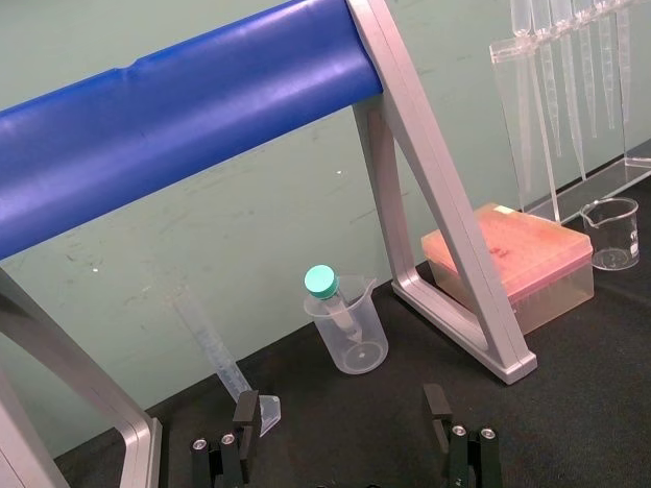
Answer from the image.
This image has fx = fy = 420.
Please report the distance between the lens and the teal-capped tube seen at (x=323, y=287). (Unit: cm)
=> Approximately 29.0cm.
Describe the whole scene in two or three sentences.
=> A black work surface stands against a pale green wall, with a large blue roll held up on a grey metal frame. Near the frame are clear beakers, a capped tube, a graduated cylinder, a box with a pinkish-orange lid and a clear rack holding pipettes. Two dark gripper fingers show at the bottom edge.
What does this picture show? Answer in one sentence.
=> It shows a gripper's view of a black bench with lab containers and a blue roll on a grey stand.
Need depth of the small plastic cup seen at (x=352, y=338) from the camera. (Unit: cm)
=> Approximately 31.8cm.
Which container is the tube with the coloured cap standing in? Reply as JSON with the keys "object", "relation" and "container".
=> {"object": "capped tube", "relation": "in", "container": "clear plastic beaker"}
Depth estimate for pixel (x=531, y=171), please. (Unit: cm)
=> Approximately 30.4cm.
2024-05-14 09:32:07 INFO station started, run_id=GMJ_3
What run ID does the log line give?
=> GMJ_3
